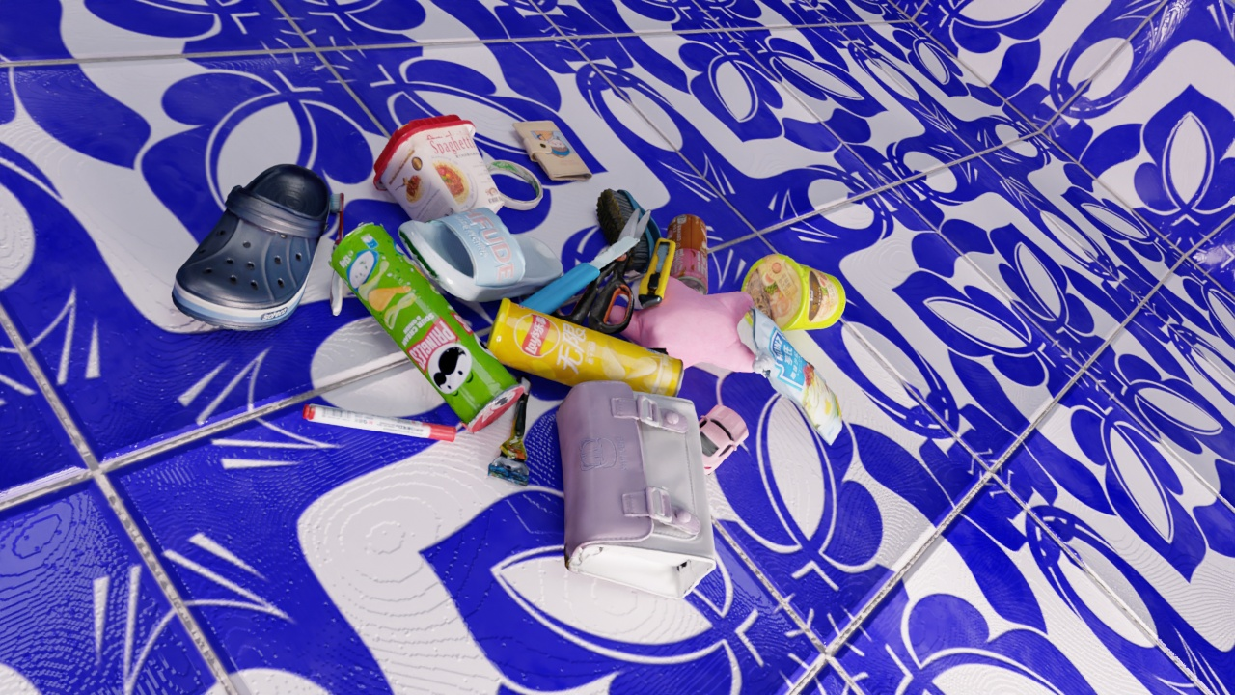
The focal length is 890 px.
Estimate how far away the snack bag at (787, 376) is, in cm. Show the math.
Edges: (745, 318), (842, 428)
Physical size across the line of sight ~ 18.5 cm
Apparent size = sqrt((842 - 745)**2 + (428 - 318)**2) = 147 px
Distance = focal length * physical size / apparent size = 890 * 18.5 / 147 = 112.0 cm
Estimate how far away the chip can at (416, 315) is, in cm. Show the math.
Edges: (345, 236), (501, 415)
Physical size across the line of sight ~ 24.3 cm
Apparent size = sqrt((501 - 345)**2 + (415 - 236)**2) = 237 px
Distance = focal length * physical size / apparent size = 890 * 24.3 / 237 = 91.3 cm
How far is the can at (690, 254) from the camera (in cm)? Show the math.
Edges: (691, 214), (698, 292)
Physical size across the line of sight ~ 10.8 cm
Apparent size = sqrt((698 - 691)**2 + (292 - 214)**2) = 78 px
Distance = focal length * physical size / apparent size = 890 * 10.8 / 78 = 123.2 cm
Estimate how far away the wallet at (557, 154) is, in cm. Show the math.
Edges: (514, 123), (591, 177)
Physical size across the line of sight ~ 13.6 cm
Apparent size = sqrt((591 - 514)**2 + (177 - 123)**2) = 94 px
Distance = focal length * physical size / apparent size = 890 * 13.6 / 94 = 128.8 cm
